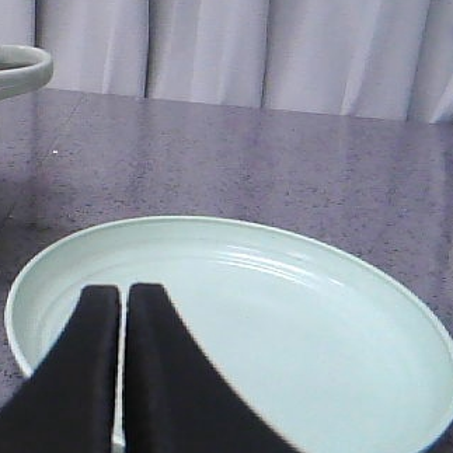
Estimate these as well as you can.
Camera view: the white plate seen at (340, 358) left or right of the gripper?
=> right
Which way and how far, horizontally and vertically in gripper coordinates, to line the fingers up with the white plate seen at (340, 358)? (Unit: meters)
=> right 0.100 m and down 0.128 m
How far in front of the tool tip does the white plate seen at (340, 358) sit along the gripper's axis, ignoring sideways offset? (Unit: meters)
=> 0.164 m
